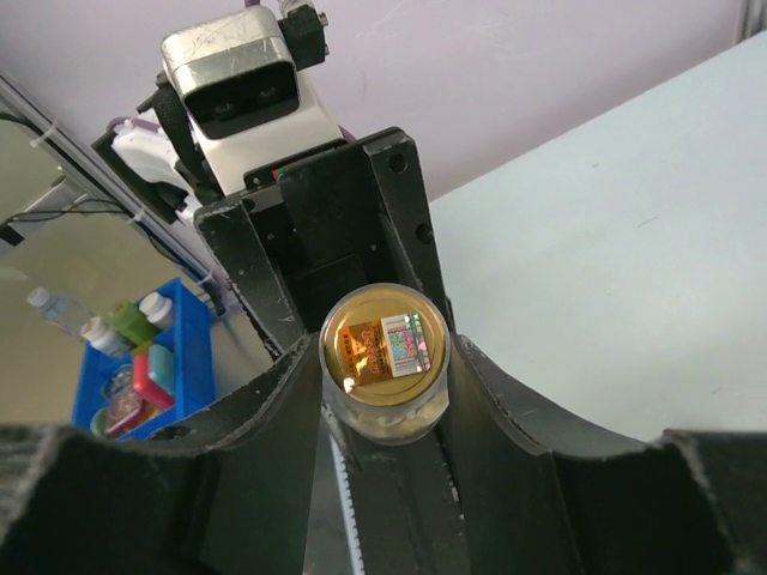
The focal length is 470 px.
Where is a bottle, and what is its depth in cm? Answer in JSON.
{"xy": [60, 310], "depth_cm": 81.5}
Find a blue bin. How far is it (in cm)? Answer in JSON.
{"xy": [187, 338], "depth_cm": 72.7}
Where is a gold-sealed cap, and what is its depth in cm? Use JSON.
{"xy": [385, 334], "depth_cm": 14.2}
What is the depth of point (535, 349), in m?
0.563
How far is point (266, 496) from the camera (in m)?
0.080
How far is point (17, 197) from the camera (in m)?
0.671
